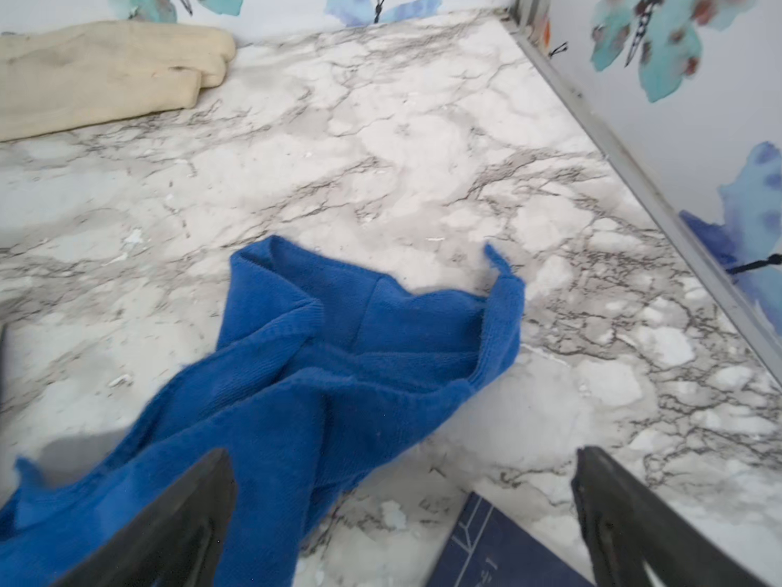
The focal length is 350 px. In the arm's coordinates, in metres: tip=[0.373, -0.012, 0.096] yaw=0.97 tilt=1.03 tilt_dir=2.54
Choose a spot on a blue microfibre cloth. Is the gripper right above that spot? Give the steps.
Blue microfibre cloth: at (345, 364)
Spot straight below the gripper: (396, 487)
Error right in the image: about -0.023 m
Error up in the image: about 0.045 m
Image right, in the arm's axes = (cos(yaw), sin(yaw)) = (cos(0.97), sin(0.97)) = (0.565, 0.825)
Image up, in the arm's axes = (-sin(yaw), cos(yaw)) = (-0.825, 0.565)
Move = error right * image right + error up * image up = -0.023 * (0.565, 0.825) + 0.045 * (-0.825, 0.565) = (-0.050, 0.006) m
Target = tip + move = (0.373, -0.012) + (-0.050, 0.006) = (0.323, -0.006) m
Distance to move = sqrt((-0.050)^2 + 0.006^2) = 0.050 m
Lined up (within 0.02 m)? 0.050 >= 0.02, so no
